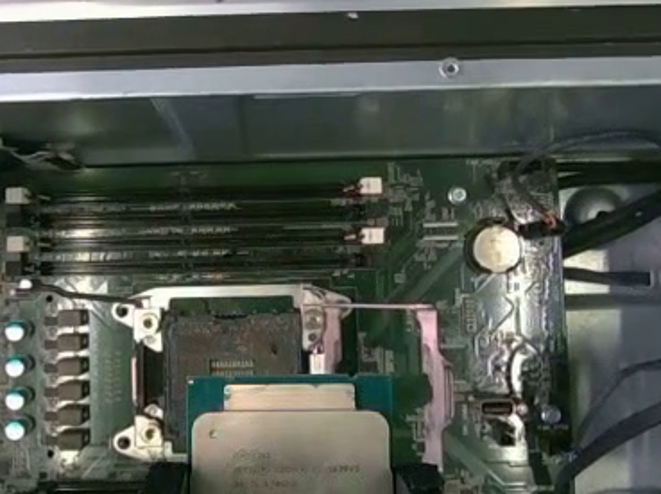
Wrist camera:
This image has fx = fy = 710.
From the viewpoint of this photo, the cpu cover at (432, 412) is 30.9 cm away.
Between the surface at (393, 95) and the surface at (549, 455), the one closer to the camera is the surface at (393, 95).
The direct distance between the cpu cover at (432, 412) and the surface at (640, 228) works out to 13.0 cm.
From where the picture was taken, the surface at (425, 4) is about 33.6 cm away.
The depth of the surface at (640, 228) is 34.1 cm.
